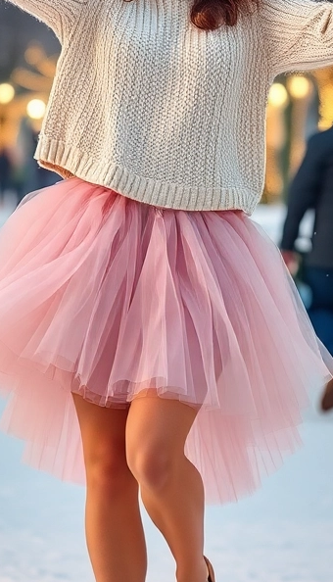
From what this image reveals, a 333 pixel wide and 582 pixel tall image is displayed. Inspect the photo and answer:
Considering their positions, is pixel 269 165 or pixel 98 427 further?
pixel 269 165

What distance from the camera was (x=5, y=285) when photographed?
4.26m

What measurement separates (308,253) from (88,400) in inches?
252

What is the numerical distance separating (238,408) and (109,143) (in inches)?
25.0

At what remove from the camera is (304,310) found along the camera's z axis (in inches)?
176

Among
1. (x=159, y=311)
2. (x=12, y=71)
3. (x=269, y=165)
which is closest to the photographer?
(x=159, y=311)

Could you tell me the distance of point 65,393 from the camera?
4.50 m

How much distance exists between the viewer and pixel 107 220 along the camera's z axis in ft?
13.9

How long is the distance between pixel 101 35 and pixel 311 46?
0.46 metres

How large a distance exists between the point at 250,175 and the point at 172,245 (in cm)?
31

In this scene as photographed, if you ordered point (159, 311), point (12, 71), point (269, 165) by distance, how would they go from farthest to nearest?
point (12, 71), point (269, 165), point (159, 311)

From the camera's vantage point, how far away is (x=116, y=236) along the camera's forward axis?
427 centimetres

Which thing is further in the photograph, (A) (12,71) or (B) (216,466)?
(A) (12,71)

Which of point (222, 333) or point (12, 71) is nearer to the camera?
point (222, 333)

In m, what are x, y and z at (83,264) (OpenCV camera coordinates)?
(-0.18, -0.06, 4.19)

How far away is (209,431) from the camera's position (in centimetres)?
460

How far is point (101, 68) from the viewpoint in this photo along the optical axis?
170 inches

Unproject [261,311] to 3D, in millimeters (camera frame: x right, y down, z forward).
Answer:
(207, 44, 4328)

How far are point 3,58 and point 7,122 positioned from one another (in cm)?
221

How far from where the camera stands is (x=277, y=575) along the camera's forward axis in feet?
20.9

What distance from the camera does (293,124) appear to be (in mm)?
45297

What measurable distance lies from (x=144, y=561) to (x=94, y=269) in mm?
660

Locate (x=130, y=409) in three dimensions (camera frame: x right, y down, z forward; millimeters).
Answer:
(-75, 247, 4151)
